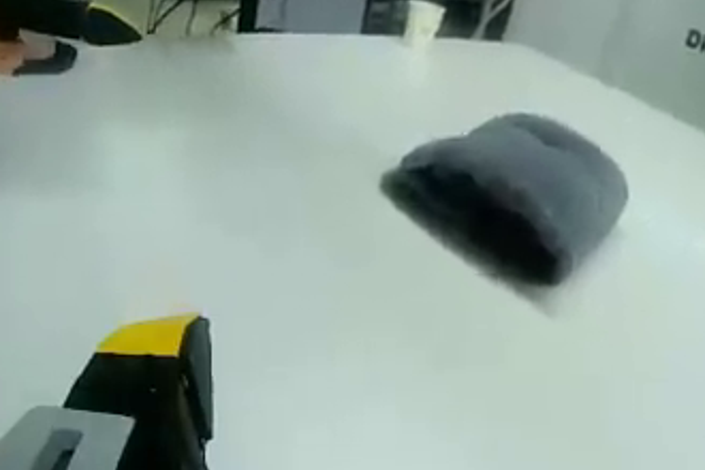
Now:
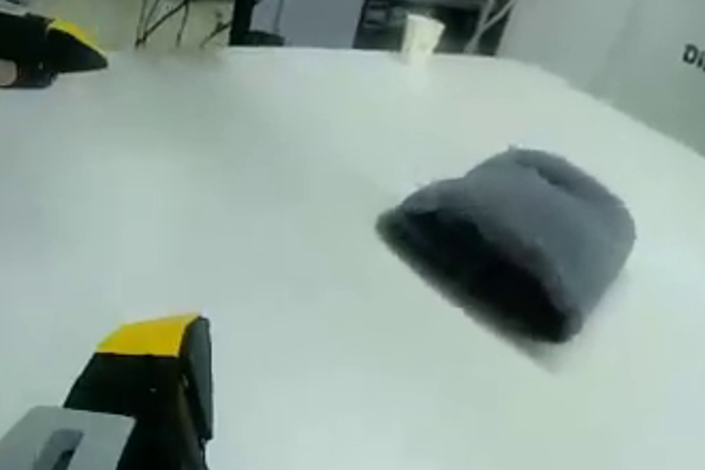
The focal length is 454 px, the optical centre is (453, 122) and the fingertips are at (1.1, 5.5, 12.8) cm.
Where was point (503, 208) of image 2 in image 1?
[496, 159]
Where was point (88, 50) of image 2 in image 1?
[125, 26]
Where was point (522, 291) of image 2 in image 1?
[516, 235]
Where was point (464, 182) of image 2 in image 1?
[462, 141]
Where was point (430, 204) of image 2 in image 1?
[427, 159]
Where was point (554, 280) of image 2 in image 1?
[544, 222]
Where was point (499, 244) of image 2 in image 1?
[491, 189]
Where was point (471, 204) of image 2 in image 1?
[466, 159]
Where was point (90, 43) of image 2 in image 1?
[127, 20]
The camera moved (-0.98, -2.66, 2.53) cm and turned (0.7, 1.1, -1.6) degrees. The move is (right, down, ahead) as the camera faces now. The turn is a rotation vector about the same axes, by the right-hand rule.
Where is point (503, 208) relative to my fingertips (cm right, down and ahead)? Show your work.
In image 1: (496, 159)
Lens distortion: small
With the camera's turn undone = (496, 159) rotated by (-0.7, -1.1, 1.6) degrees = (486, 166)
Parallax in y = 166 − 208 = -42 px
Pixels from centre = 166 − 122 = 44 px
Depth = (focal length × move down − pixels from centre × move ahead) / parallax = (454 × (-2.66) − 44 × 2.53) / (-42) = (-1207.64 − 111.32) / (-42) = -1318.96 / (-42) = 31.4 cm
Right of the camera = (x − centre x) × depth / focal length = (503 − 453) × 31.4 / 454 = 3.5 cm
Down from the camera = (y − centre y) × depth / focal length = (208 − 122) × 31.4 / 454 = 5.9 cm
From the fingertips = (right, down, depth) − fingertips = (3.5, 5.9, 31.4) − (1.1, 5.5, 12.8) = (2.4, 0.4, 18.6) cm
Is that point where the fingertips would close? no
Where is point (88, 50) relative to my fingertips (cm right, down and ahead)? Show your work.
In image 1: (125, 26)
Lens distortion: too large to triangulate
Estimated depth ≈ 19.8 cm
Right of the camera ≈ -21.3 cm
Down from the camera ≈ -4.3 cm
From the fingertips = (right, down, depth) − fingertips = (-21.3, -4.3, 19.8) − (1.1, 5.5, 12.8) = (-22.4, -9.8, 7.0) cm
Is that point where the fingertips would close? no
